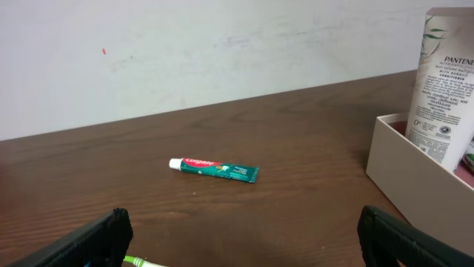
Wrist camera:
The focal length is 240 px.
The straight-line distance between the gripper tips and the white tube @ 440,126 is two hundred twenty-eight millimetres.
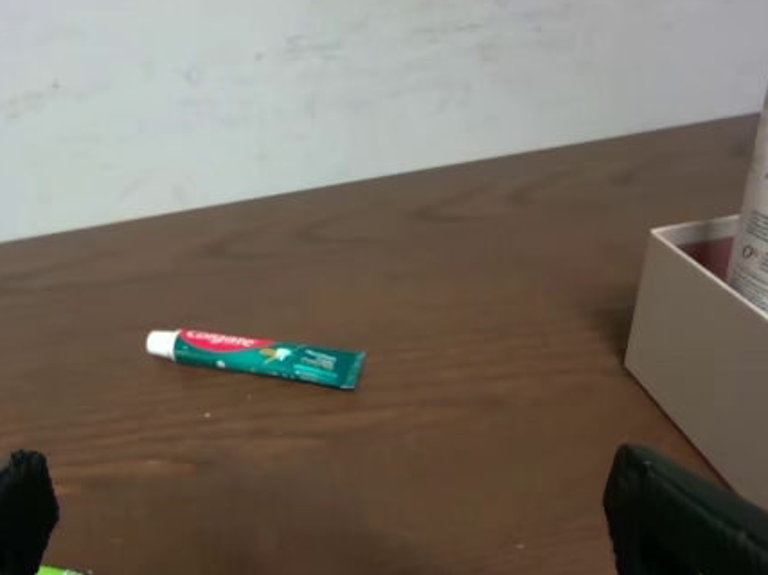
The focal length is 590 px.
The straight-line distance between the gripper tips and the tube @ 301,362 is two hundred seventy millimetres.
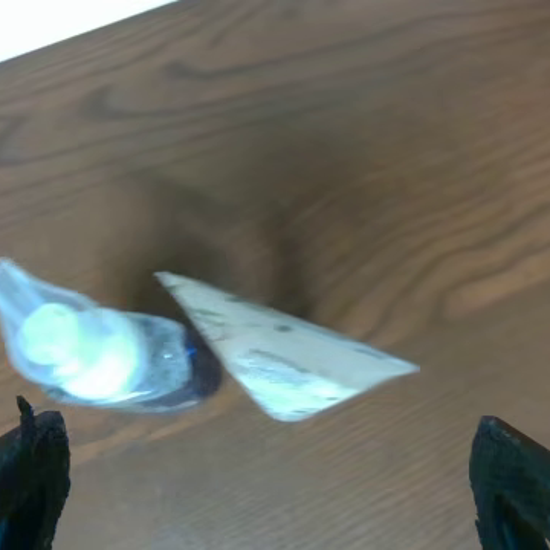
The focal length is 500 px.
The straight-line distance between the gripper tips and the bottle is one hundred twenty-eight millimetres.
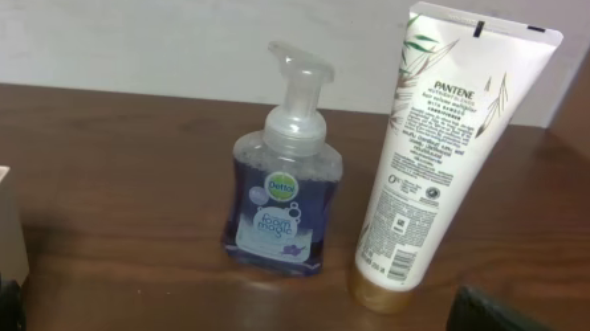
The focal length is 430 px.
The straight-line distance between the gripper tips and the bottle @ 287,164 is one hundred ninety-eight millimetres.
